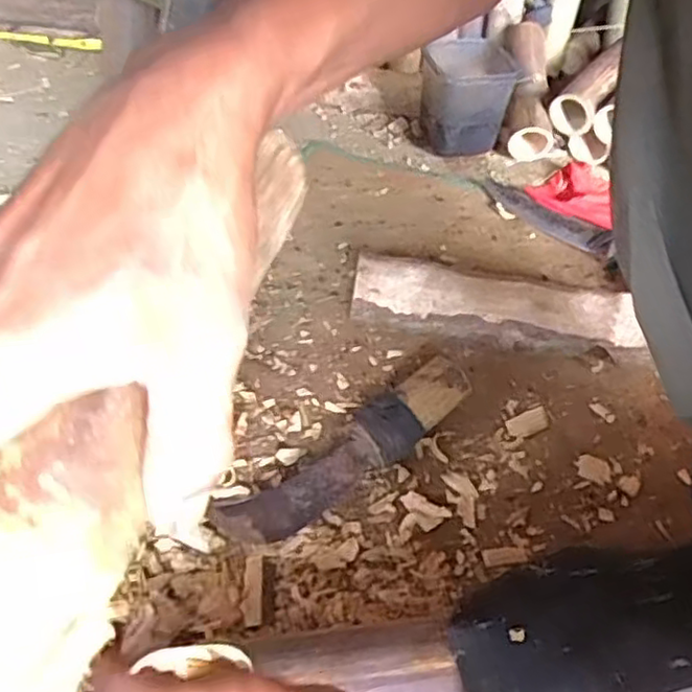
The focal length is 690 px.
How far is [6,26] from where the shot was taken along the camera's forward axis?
1047 millimetres

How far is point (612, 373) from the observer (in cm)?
67.1

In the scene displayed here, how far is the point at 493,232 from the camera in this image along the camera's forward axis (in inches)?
31.63

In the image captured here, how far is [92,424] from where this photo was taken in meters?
0.202

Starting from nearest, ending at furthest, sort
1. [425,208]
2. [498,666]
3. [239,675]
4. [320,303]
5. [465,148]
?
[239,675], [498,666], [320,303], [425,208], [465,148]

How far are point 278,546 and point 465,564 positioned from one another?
0.139 metres

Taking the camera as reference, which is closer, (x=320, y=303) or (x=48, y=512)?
(x=48, y=512)

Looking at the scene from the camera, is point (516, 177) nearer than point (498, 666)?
No

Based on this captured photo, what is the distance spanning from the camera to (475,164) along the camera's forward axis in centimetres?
89.7

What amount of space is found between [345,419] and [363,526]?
0.321 feet

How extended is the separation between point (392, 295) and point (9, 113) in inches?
23.90

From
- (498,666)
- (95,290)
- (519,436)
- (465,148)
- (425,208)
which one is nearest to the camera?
(95,290)

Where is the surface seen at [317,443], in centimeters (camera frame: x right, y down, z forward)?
(-2.3, 8.0, 59.3)

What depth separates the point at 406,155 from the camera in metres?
0.899

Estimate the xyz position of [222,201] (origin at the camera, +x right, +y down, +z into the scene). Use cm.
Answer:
(-3.6, -4.2, 19.7)

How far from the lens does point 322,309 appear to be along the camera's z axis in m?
0.700

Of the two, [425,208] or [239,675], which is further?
[425,208]

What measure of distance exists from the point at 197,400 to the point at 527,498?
429mm

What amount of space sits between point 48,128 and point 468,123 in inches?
21.28

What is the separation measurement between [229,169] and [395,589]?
1.289ft

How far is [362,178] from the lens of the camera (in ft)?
2.806

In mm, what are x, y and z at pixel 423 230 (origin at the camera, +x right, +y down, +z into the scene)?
(91, -135, 794)

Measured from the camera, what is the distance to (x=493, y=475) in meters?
0.587
